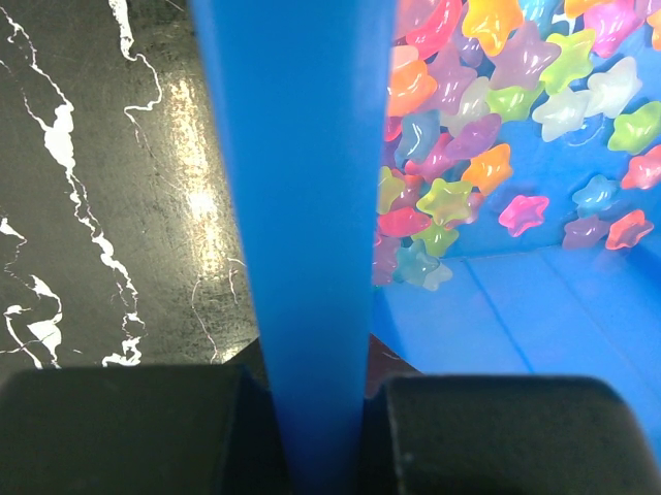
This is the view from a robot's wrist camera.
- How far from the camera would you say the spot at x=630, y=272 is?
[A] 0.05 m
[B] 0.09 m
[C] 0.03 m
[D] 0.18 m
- D
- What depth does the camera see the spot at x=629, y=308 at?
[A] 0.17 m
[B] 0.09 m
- A
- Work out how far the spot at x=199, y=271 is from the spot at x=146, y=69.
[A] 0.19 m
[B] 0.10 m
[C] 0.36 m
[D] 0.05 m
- B
